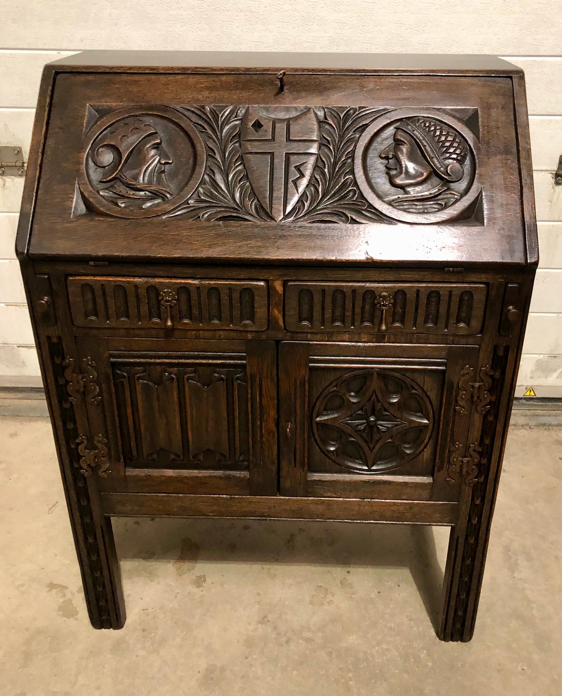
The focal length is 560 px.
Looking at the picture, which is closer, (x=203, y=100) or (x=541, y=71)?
(x=203, y=100)

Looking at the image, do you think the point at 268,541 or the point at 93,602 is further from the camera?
the point at 268,541

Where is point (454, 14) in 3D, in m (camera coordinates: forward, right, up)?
(1.79, 0.55, 1.06)

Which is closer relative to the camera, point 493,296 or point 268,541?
point 493,296

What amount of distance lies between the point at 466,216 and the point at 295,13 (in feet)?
3.55

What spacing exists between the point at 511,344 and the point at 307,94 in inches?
27.4

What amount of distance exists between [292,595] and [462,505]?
628mm

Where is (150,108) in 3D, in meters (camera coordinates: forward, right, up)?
(1.21, -0.28, 0.52)

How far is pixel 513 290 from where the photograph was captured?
1.13 m

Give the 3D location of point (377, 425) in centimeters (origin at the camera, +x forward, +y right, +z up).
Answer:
(131, 23, -18)

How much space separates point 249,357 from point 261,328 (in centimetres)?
8

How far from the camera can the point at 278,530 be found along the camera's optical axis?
191 cm

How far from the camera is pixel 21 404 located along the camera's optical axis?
8.08 feet

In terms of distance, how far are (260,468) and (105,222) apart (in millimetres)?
668

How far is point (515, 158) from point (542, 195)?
97 cm

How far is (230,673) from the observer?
4.83ft

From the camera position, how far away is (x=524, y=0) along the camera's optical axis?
5.80ft

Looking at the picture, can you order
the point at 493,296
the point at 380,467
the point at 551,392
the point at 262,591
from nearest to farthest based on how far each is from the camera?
the point at 493,296
the point at 380,467
the point at 262,591
the point at 551,392

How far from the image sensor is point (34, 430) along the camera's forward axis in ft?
7.86

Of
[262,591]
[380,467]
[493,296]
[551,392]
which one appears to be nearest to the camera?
[493,296]

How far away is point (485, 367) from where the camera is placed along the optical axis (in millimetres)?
1216

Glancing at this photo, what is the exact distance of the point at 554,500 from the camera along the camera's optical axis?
203 cm

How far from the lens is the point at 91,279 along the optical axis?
116 centimetres
